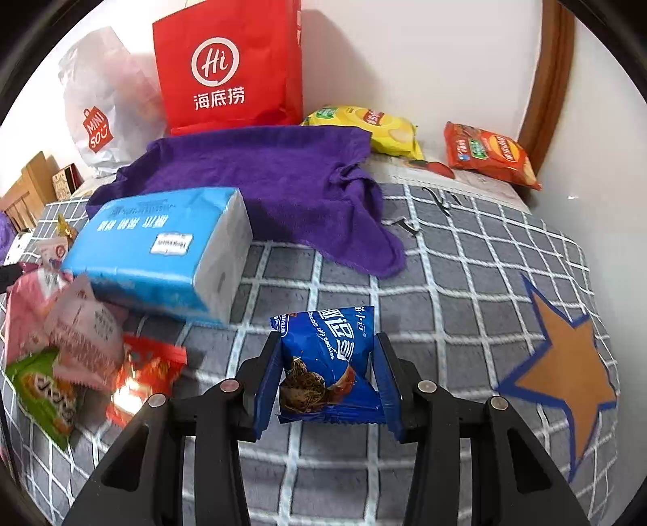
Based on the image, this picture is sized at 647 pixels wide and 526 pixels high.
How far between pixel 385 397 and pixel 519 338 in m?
0.14

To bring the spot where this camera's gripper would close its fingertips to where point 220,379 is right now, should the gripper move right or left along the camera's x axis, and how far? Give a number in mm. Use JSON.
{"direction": "left", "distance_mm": 65}

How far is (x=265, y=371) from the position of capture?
8.3 centimetres

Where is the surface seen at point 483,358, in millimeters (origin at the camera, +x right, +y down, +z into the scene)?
(103, 55, 136)

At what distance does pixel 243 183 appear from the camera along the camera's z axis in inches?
10.09

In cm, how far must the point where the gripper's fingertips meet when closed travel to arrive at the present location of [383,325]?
4.4

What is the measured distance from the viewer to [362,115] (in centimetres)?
33.4

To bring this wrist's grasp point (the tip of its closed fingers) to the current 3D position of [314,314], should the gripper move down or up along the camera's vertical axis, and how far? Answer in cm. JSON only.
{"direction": "up", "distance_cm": 1.9}

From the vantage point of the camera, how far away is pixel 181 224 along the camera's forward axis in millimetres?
130

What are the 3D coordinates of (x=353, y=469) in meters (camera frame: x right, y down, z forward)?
(0.013, 0.101, 0.100)

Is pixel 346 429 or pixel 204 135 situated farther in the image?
pixel 204 135

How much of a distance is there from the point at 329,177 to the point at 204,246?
17.5 cm

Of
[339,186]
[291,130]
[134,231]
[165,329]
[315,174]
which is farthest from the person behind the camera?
[291,130]

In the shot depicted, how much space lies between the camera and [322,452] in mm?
108

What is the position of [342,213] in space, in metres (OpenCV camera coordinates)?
(0.010, -0.045, 0.176)

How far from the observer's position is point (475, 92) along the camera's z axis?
1.027 feet

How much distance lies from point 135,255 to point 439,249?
0.745ft

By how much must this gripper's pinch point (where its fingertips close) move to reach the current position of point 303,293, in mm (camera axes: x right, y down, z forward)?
(-18, -24, 43)

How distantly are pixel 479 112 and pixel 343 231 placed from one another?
0.43 m

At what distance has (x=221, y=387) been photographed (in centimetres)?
7.2

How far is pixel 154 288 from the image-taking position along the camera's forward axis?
11.5 cm

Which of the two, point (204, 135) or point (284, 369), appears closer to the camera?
point (284, 369)

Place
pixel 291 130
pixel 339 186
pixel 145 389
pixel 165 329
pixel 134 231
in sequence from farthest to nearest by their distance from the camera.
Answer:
pixel 291 130, pixel 339 186, pixel 165 329, pixel 134 231, pixel 145 389

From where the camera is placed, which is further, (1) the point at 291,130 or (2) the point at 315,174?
(1) the point at 291,130

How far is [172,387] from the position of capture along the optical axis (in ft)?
0.38

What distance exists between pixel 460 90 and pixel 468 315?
0.43 meters

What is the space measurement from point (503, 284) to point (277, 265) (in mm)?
192
